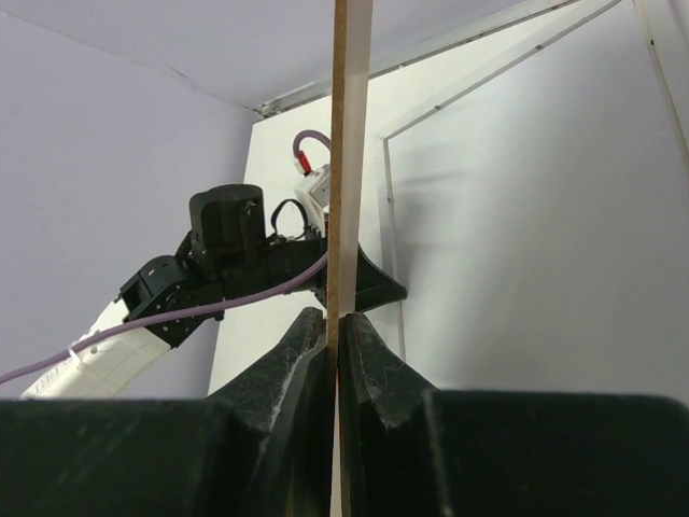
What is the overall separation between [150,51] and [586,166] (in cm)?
72.7

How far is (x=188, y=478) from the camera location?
0.034 metres

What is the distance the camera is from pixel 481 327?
1.600 ft

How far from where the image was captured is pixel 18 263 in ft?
2.444

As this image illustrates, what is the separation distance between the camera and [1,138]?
72.4cm

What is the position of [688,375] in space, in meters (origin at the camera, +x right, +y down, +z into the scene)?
(0.259, 0.088, 0.349)

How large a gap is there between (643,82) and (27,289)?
87.9 cm

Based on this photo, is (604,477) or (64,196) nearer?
(604,477)

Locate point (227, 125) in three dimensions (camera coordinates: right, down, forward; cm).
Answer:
(-24.5, -27.9, 97.6)

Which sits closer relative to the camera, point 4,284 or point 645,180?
point 645,180

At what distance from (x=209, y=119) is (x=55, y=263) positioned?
0.399m

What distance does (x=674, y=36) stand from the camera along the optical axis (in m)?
0.397

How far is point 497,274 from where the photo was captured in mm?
486

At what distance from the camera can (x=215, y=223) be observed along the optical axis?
17.32 inches

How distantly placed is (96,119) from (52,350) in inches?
15.94

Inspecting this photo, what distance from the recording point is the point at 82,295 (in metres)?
0.807

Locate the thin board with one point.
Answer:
(350, 162)

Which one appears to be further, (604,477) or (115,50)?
(115,50)
